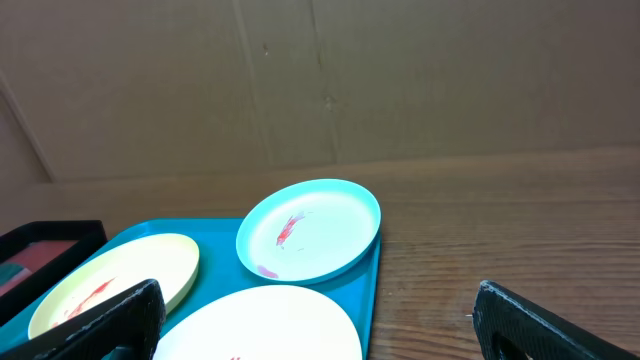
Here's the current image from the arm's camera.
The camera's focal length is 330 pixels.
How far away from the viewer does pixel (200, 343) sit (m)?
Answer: ~0.298 metres
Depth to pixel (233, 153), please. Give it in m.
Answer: ~0.712 metres
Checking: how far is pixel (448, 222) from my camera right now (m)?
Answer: ~0.414 metres
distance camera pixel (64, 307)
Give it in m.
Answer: ~0.389 metres
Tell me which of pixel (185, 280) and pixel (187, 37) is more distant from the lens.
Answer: Pixel (187, 37)
